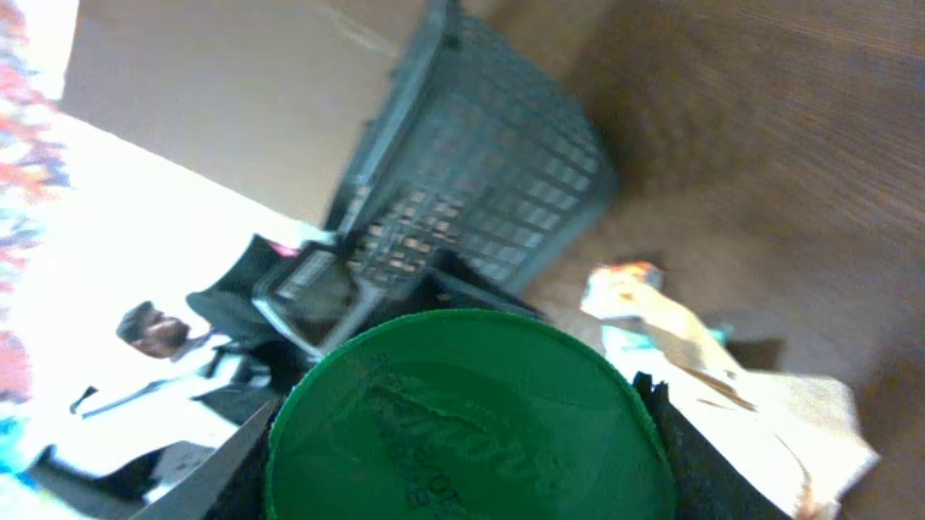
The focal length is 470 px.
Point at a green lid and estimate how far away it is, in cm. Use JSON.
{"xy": [464, 418], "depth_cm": 7.7}
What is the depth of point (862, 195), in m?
0.325
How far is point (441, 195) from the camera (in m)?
0.544
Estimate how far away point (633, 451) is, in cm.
7.4
